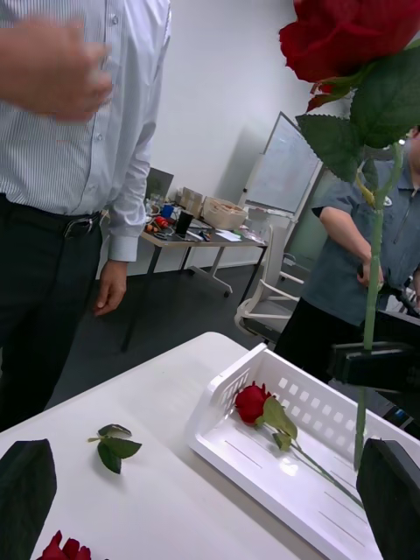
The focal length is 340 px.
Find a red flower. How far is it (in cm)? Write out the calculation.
Location: (249, 403)
Endpoints: (239, 415), (264, 390)
Span in pixels = sqrt((264 - 239)**2 + (415 - 390)**2) = 35 px
Actual span ~ 6.7 cm
Distance = focal length * actual span / span in pixels = 340 * 6.7 / 35 = 65.1 cm
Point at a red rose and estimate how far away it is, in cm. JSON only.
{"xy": [70, 545], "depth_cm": 32.3}
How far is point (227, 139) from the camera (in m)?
3.127
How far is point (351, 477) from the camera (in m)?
0.626
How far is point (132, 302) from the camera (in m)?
2.685
